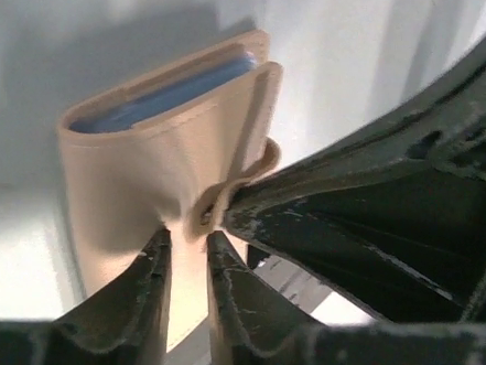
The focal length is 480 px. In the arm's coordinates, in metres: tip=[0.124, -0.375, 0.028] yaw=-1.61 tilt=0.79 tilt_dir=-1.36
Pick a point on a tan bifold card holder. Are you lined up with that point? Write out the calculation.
Tan bifold card holder: pixel (157, 171)
Going straight down, the gripper lands at: (171, 230)
Error right in the picture ≈ -0.004 m
Error up in the picture ≈ 0.027 m
Picture right, in the arm's axes = (cos(yaw), sin(yaw)) = (cos(-1.61), sin(-1.61)) = (-0.039, -0.999)
Picture up, in the arm's axes = (-sin(yaw), cos(yaw)) = (0.999, -0.039)
Move = error right · picture right + error up · picture up = -0.004 · (-0.039, -0.999) + 0.027 · (0.999, -0.039) = (0.027, 0.003) m
Goal = tip + move = (0.124, -0.375) + (0.027, 0.003) = (0.151, -0.372) m
Length of the move = √(0.027² + 0.003²) = 0.027 m
Lined up (within 0.02 m)? 0.027 ≥ 0.02, so no
